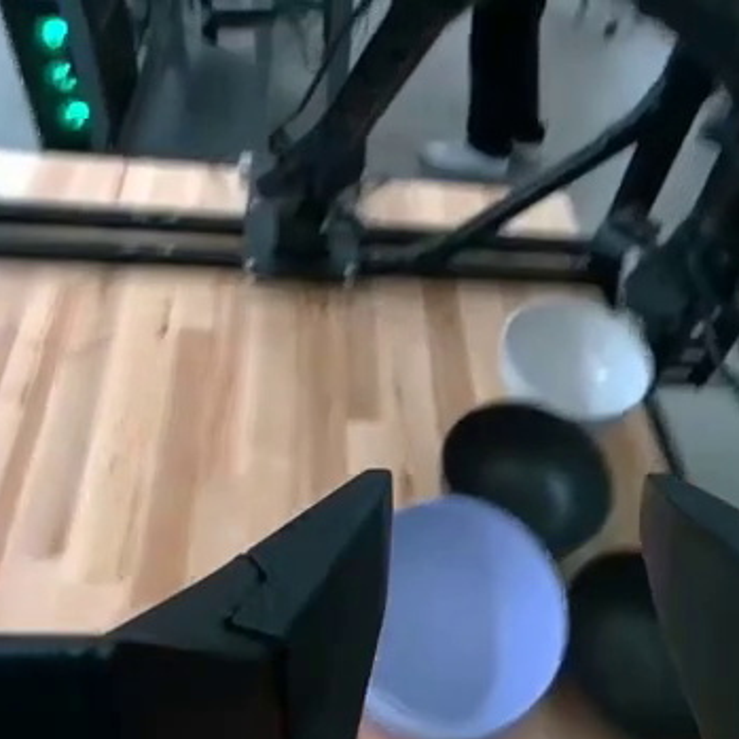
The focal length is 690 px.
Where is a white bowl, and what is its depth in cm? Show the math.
Pixel: (577, 363)
Edge pixels: (505, 330), (649, 387)
Apparent size = √((649 - 505)² + (387 - 330)²) = 155 px
Physical size ≈ 15.3 cm
Depth = focal length × physical size / apparent size = 690 × 15.3 / 155 = 68.1 cm
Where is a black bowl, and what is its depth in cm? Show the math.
Pixel: (526, 462)
Edge pixels: (457, 422), (606, 516)
Apparent size = √((606 - 457)² + (516 - 422)²) = 176 px
Physical size ≈ 15.2 cm
Depth = focal length × physical size / apparent size = 690 × 15.2 / 176 = 59.6 cm
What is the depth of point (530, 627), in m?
0.467
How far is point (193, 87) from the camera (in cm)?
244.7
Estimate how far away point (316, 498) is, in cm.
61.1
